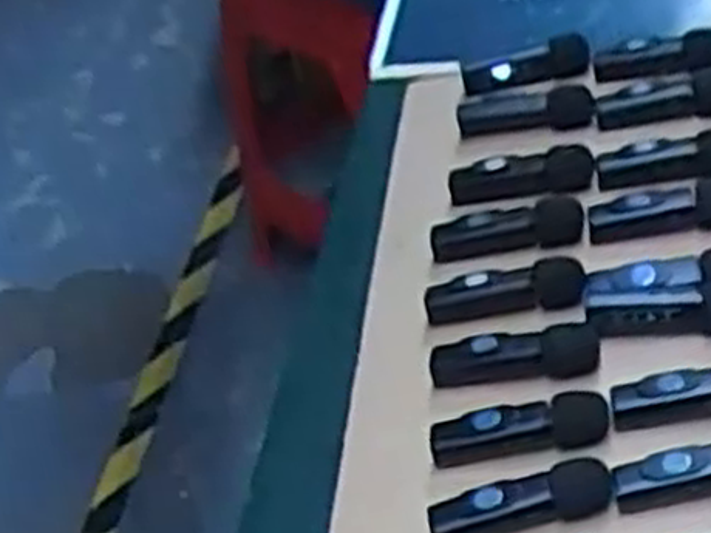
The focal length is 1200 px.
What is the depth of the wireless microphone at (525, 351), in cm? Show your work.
Opposite edges: (430, 369), (600, 347)
Actual span parallel to the image plane ≈ 6.7 cm
Apparent span = √((600 - 430)² + (369 - 347)²) = 171 px
Depth = focal length · actual span / apparent span = 1200 · 6.7 / 171 = 47.0 cm
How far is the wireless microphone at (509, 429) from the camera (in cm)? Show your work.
Opposite edges: (430, 440), (609, 415)
Actual span parallel to the image plane ≈ 6.6 cm
Apparent span = √((609 - 430)² + (440 - 415)²) = 181 px
Depth = focal length · actual span / apparent span = 1200 · 6.6 / 181 = 43.8 cm
